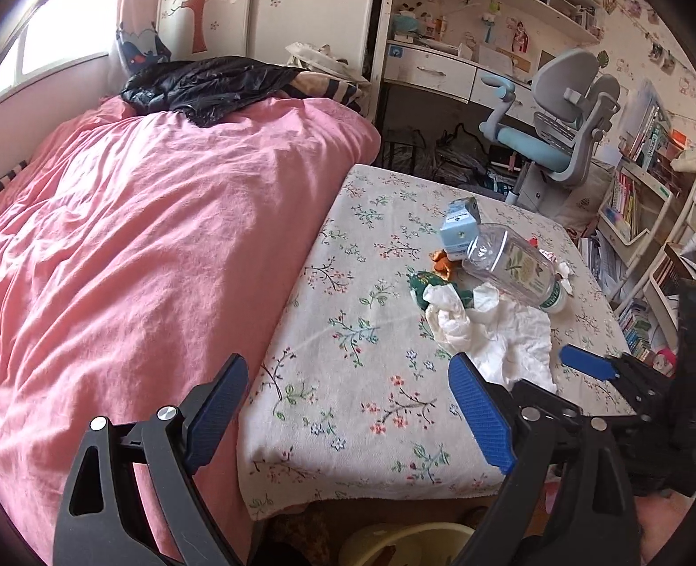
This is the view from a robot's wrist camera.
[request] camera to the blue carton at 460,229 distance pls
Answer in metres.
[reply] Its depth is about 0.282 metres.
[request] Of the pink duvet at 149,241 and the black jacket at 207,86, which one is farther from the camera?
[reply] The farther one is the black jacket.
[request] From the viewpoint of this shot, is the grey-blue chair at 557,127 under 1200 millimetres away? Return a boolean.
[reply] true
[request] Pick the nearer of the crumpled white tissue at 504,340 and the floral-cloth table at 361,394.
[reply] Pretty sure it's the floral-cloth table.
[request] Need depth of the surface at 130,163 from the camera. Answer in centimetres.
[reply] 31.6 centimetres.
